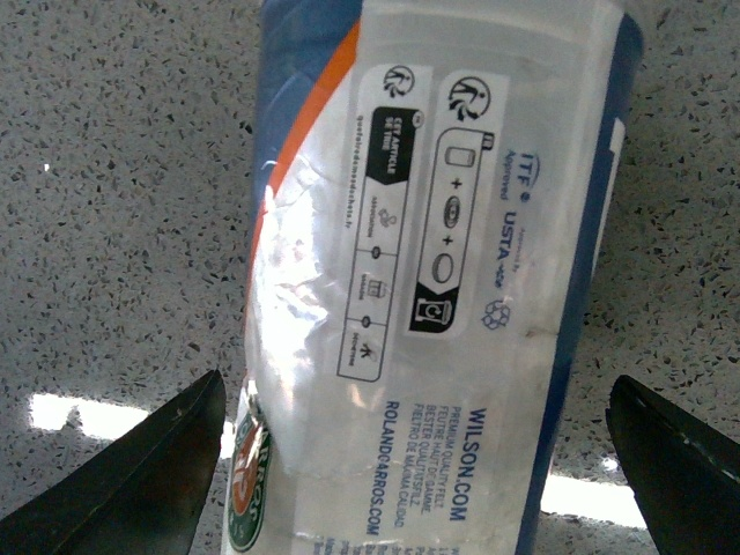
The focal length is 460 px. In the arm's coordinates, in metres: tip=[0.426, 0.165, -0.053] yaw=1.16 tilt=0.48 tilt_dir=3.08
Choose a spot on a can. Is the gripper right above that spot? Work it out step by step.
Can: pixel (441, 289)
Going straight down, the gripper lands at: (406, 386)
Offset right in the image ≈ 0.007 m
Offset up in the image ≈ 0.024 m
Image right, in the arm's axes = (cos(yaw), sin(yaw)) = (cos(1.16), sin(1.16)) = (0.399, 0.917)
Image up, in the arm's axes = (-sin(yaw), cos(yaw)) = (-0.917, 0.399)
Move = offset right * image right + offset up * image up = 0.007 * (0.399, 0.917) + 0.024 * (-0.917, 0.399) = (-0.019, 0.016) m
Target = tip + move = (0.426, 0.165) + (-0.019, 0.016) = (0.407, 0.181) m
Length of the move = sqrt((-0.019)^2 + 0.016^2) = 0.025 m
Lined up (within 0.02 m)? 0.025 >= 0.02, so no
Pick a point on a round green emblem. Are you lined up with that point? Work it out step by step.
Round green emblem: pixel (243, 509)
Going straight down, the gripper lands at: (406, 386)
Offset right in the image ≈ -0.028 m
Offset up in the image ≈ -0.019 m
Image right, in the arm's axes = (cos(yaw), sin(yaw)) = (cos(1.16), sin(1.16)) = (0.399, 0.917)
Image up, in the arm's axes = (-sin(yaw), cos(yaw)) = (-0.917, 0.399)
Move = offset right * image right + offset up * image up = -0.028 * (0.399, 0.917) + (-0.019) * (-0.917, 0.399) = (0.006, -0.033) m
Target = tip + move = (0.426, 0.165) + (0.006, -0.033) = (0.432, 0.132) m
Length of the move = sqrt(0.006^2 + (-0.033)^2) = 0.034 m
Lined up (within 0.02 m)? 0.034 >= 0.02, so no
